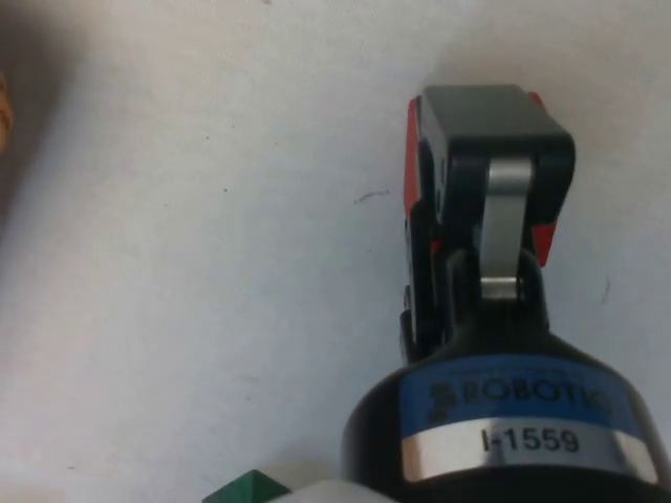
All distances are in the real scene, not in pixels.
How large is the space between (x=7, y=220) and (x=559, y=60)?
23.6 cm

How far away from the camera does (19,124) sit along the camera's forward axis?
0.819ft

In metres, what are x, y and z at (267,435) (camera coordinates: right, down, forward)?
(-0.041, 0.102, 0.378)

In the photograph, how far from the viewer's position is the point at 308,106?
250 millimetres

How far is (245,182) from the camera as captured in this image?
0.888 ft

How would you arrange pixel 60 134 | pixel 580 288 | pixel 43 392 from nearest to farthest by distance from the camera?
pixel 60 134 → pixel 580 288 → pixel 43 392

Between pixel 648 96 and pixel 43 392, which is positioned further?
pixel 43 392

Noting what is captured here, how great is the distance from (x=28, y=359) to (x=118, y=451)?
3.33 inches

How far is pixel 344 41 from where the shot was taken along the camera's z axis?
0.772 ft

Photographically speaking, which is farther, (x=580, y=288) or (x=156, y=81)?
(x=580, y=288)

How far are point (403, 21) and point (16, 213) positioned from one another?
17.9 cm

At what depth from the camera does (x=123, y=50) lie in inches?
9.21

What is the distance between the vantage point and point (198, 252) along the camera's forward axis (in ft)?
0.959

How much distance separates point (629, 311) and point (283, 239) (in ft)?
0.592

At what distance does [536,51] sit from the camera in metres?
0.241

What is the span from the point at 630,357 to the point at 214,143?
24.8cm

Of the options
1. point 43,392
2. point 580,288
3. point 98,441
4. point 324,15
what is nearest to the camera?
point 324,15

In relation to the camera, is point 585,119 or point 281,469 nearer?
point 585,119

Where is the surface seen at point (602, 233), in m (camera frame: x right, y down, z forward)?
(0.122, -0.014, 0.296)

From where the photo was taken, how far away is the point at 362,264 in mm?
301

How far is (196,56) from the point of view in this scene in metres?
0.236

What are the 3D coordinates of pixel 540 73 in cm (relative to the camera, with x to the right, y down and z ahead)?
(7.8, -7.3, 24.6)

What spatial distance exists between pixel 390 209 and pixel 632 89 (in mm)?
106
